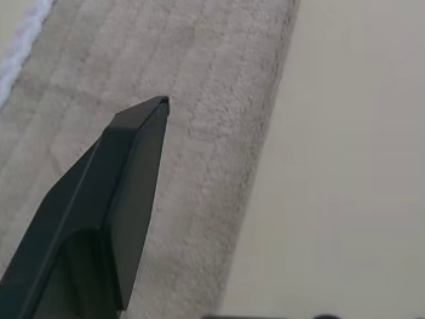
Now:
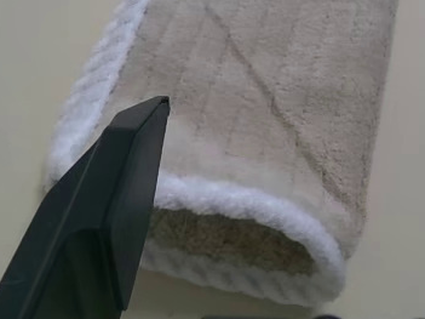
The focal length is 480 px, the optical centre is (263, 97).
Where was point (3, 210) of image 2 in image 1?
out of view
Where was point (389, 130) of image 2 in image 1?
[241, 283]
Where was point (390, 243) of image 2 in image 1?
out of view
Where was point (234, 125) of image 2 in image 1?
hidden
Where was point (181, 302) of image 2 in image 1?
out of view
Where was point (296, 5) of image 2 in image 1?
hidden
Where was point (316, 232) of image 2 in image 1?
out of view
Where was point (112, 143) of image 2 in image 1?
on the gripper
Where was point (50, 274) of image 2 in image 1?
on the gripper
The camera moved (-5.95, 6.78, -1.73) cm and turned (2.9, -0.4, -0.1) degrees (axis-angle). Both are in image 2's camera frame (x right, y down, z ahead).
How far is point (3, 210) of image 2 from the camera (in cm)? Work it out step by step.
Same point in image 1: out of view, so can't triangulate
Estimated depth: about 17.2 cm
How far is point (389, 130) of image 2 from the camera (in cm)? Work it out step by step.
Same point in image 1: (241, 283)
Lens distortion: small
With the camera's turn undone = (241, 283) rotated by (-2.9, 0.4, 0.1) degrees = (244, 311)
Disparity in y = 311 - 130 = 181 px
Pixels from centre = 311 - 97 = 214 px
Depth = (focal length * move down - pixels from centre * move ahead) / disparity = (480 * 6.78 - 214 * (-1.73)) / 181 = (3254.4 - (-370.22)) / 181 = 3624.62 / 181 = 20.0 cm
